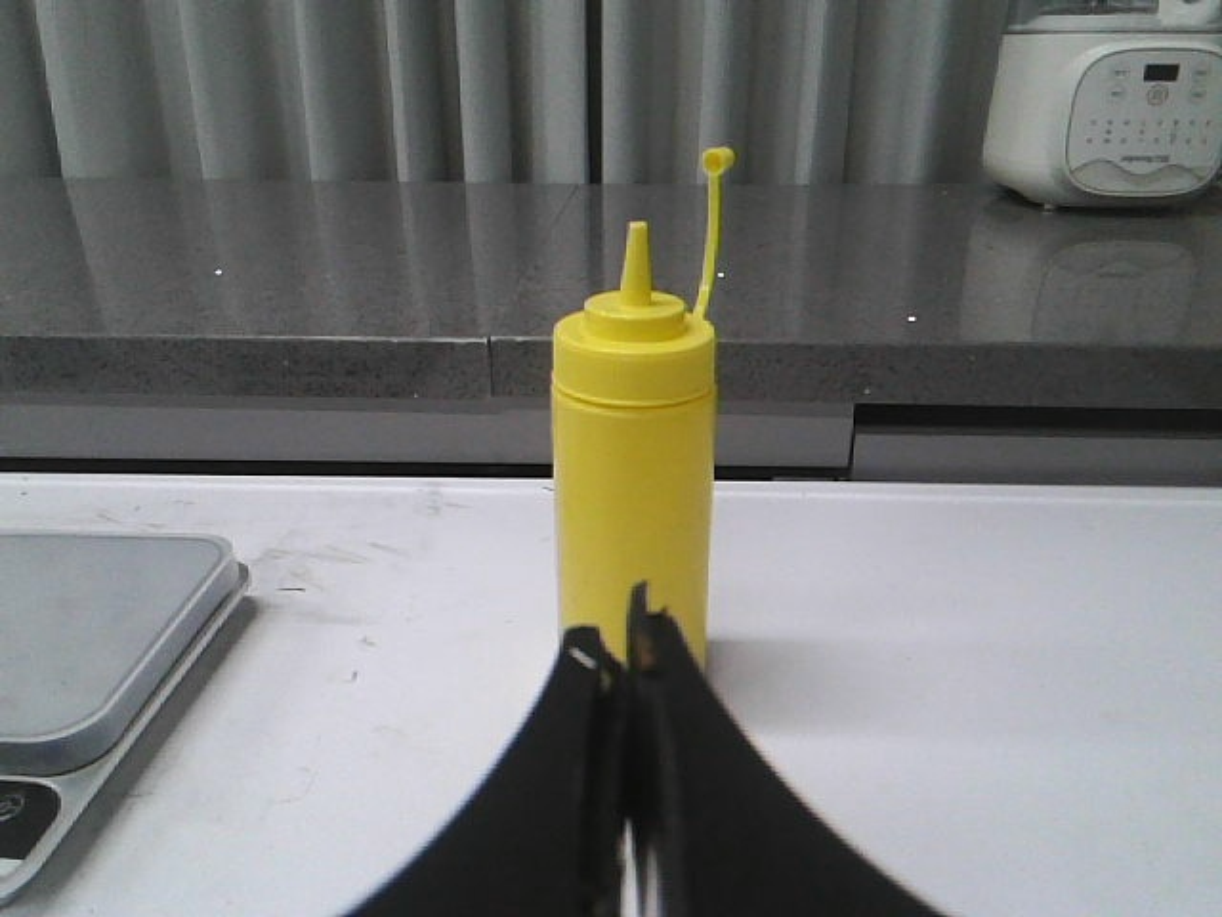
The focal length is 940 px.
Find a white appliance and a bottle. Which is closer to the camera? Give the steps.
White appliance: at (1112, 106), depth ≈ 86.0 cm
Bottle: at (634, 461), depth ≈ 33.3 cm
Compare the depths: 33.3 < 86.0
Closer: bottle
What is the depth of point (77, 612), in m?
0.40
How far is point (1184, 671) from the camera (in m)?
0.42
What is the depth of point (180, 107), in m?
1.16
